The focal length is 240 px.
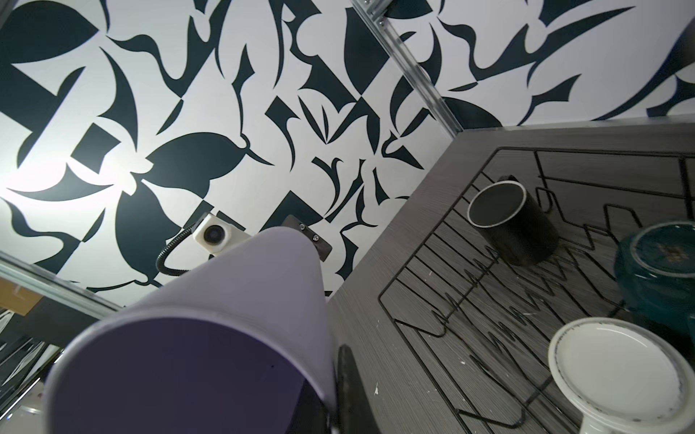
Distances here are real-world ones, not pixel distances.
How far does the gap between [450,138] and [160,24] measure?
84.1 cm

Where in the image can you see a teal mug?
(658, 270)

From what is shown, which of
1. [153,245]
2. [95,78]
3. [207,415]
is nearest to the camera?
[207,415]

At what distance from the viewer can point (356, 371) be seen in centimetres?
7.7

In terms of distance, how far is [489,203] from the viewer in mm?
365

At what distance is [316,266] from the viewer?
0.15m

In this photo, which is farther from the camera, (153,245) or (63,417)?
(153,245)

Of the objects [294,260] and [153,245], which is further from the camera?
[153,245]

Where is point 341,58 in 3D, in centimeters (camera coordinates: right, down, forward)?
(2.7, -41.4, 66.8)

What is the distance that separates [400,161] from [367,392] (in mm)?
605

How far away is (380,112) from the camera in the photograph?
732 millimetres

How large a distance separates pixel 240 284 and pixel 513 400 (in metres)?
0.41

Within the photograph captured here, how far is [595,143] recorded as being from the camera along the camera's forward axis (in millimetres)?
417

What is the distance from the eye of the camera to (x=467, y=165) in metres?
0.63

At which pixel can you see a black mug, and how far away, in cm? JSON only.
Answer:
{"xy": [515, 225], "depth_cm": 32.6}

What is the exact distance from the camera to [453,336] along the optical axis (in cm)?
41.8

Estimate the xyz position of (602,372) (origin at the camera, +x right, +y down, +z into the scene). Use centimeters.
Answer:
(22.6, 11.9, 20.3)

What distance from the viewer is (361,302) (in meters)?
0.65

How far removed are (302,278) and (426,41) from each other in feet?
2.32
